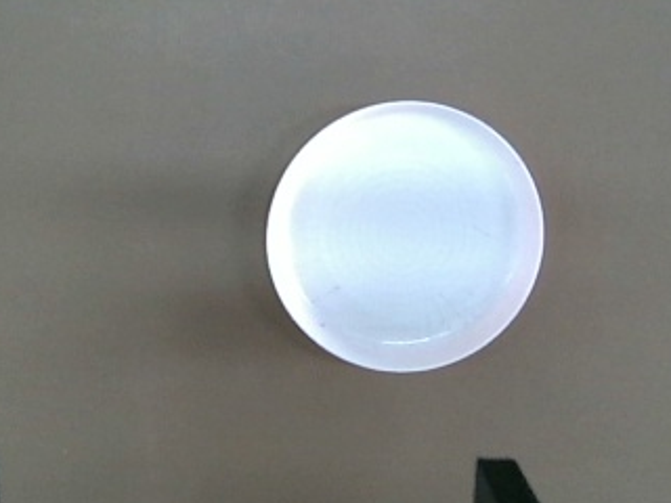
(1) So how far away from us is the white plate in this picture?
a. 55.3 cm
b. 39.1 cm
Solution: a
(2) need width of the white plate
a. 12.3 cm
b. 27.5 cm
c. 18.4 cm
Solution: c
